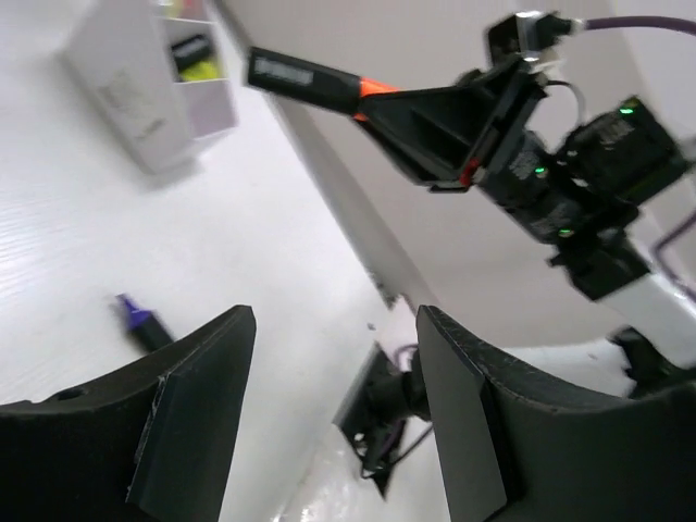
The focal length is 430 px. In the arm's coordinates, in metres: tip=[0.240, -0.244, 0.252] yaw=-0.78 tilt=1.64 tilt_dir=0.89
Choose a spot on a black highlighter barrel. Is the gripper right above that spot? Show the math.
Black highlighter barrel: pixel (284, 75)
Spot straight below the gripper: (16, 473)
Error right in the image ≈ -0.037 m, after correcting for the viewing angle (in raw pixels, the point is right of the landing spot)
Error up in the image ≈ 0.168 m
Image right, in the arm's axes = (cos(yaw), sin(yaw)) = (cos(-0.78), sin(-0.78)) = (0.711, -0.703)
Image up, in the arm's axes = (-sin(yaw), cos(yaw)) = (0.703, 0.711)
Move = error right · image right + error up · image up = -0.037 · (0.711, -0.703) + 0.168 · (0.703, 0.711) = (0.092, 0.145) m
New position = tip + move = (0.240, -0.244) + (0.092, 0.145) = (0.332, -0.099) m
Distance to move = √(0.092² + 0.145²) = 0.172 m
Lined up (within 0.02 m)? 0.172 ≥ 0.02, so no
